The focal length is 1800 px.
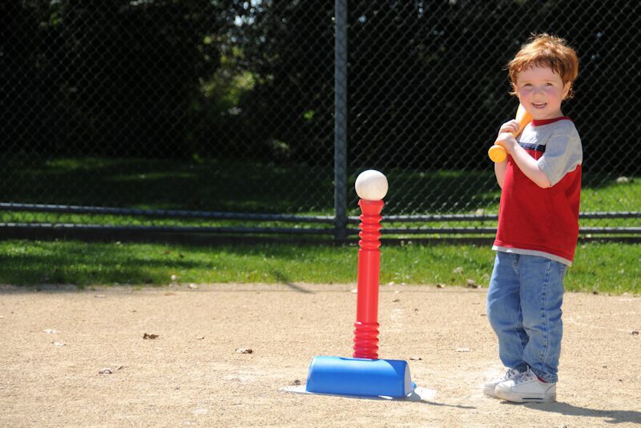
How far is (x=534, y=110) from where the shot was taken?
7.25m

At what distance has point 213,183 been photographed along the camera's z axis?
917 inches

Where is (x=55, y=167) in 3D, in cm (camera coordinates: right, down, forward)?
(-365, -63, 2477)

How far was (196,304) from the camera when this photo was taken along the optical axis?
1137cm

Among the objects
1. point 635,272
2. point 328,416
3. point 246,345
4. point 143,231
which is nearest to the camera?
point 328,416

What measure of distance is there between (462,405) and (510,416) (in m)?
0.34

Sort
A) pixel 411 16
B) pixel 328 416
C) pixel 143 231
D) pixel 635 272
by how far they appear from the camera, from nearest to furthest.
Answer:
pixel 328 416
pixel 635 272
pixel 143 231
pixel 411 16

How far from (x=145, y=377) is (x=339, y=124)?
7.06m

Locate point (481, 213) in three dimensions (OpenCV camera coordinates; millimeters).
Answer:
(1555, -4, 17391)

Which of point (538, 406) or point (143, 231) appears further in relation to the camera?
point (143, 231)

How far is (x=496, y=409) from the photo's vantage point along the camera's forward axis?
23.1ft

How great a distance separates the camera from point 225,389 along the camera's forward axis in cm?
745

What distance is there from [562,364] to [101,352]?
224cm

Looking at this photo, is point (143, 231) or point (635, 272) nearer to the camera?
point (635, 272)

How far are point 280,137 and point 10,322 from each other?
16851 mm

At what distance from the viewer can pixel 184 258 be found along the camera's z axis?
14289mm

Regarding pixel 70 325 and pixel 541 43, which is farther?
pixel 70 325

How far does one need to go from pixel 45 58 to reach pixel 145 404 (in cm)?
1961

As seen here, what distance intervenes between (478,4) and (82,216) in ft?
25.3

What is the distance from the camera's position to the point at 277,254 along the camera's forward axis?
48.0 ft

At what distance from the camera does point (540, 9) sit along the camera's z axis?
23281 mm

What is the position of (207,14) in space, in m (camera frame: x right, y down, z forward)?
(-1.59, -2.81, 25.36)

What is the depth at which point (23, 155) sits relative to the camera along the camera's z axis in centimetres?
2628
